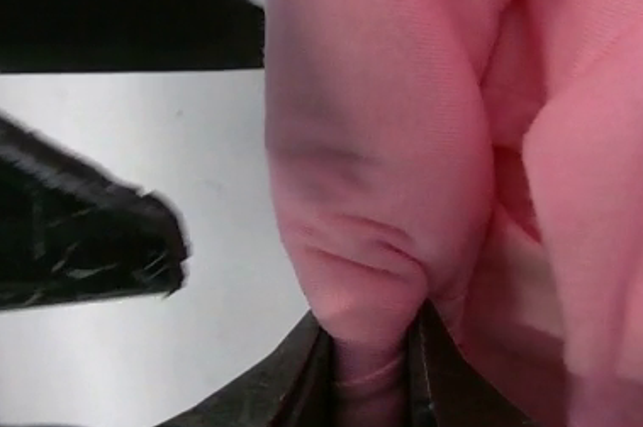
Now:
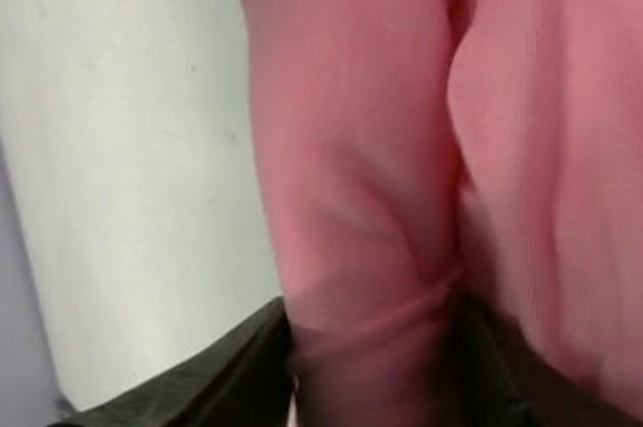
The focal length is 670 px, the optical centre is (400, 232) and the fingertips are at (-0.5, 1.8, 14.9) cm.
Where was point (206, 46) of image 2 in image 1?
[195, 92]
